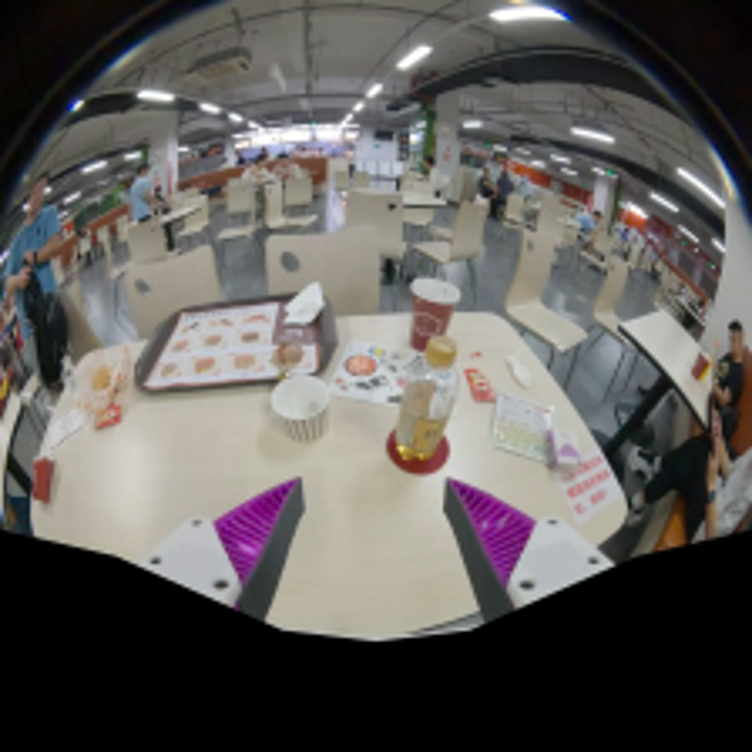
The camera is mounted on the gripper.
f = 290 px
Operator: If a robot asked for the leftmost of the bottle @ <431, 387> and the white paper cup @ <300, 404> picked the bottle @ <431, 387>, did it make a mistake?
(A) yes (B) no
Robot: A
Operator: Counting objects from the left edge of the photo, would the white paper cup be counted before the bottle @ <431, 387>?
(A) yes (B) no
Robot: A
